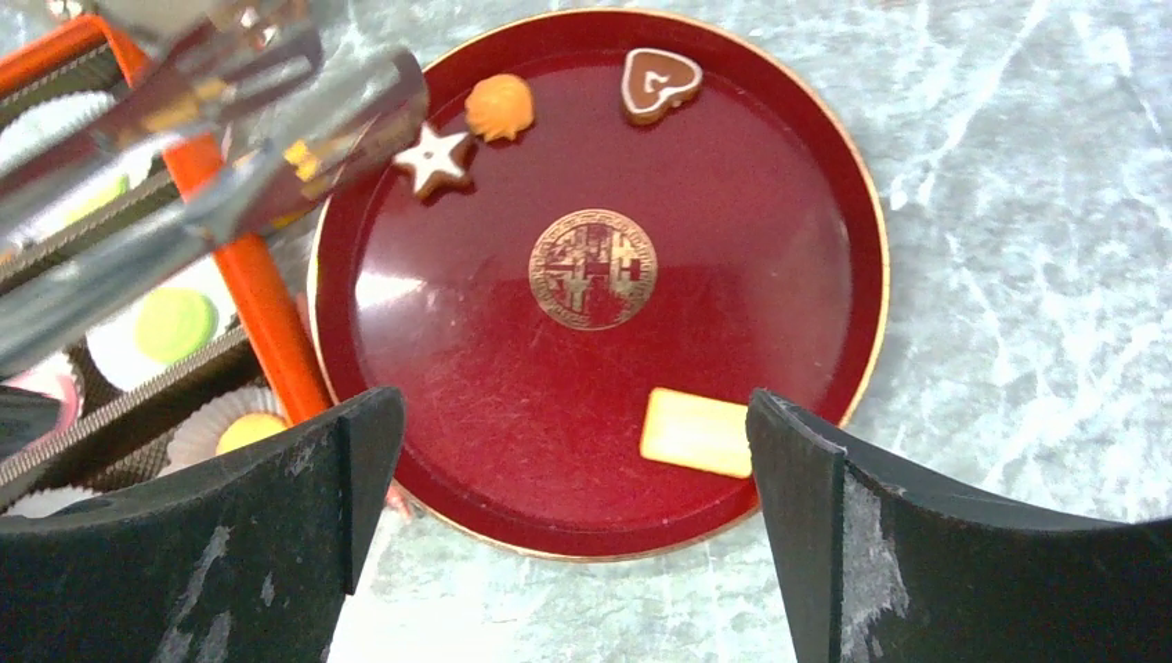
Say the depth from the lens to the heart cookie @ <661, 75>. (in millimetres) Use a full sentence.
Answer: The depth of the heart cookie @ <661, 75> is 347 millimetres.
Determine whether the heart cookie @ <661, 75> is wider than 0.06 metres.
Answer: nope
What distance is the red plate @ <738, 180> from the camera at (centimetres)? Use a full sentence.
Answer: Seen from the camera, the red plate @ <738, 180> lies at a depth of 33.9 centimetres.
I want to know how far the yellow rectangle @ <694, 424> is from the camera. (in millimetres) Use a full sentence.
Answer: Relative to the camera, the yellow rectangle @ <694, 424> sits at a depth of 301 millimetres.
